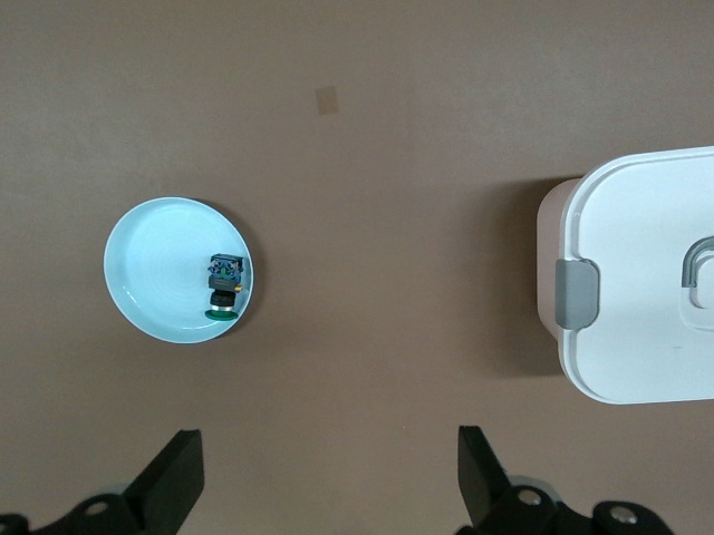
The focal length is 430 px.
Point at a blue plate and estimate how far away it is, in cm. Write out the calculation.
Location: (162, 244)
Edges: (104, 270), (252, 270)
Span in pixels = 252 - 104 = 148 px
Real span ≈ 18.5 cm
Distance from the camera = focal length * real span / span in pixels = 430 * 18.5 / 148 = 53.8 cm
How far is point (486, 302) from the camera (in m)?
0.55
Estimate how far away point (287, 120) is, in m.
0.51
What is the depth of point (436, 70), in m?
0.49
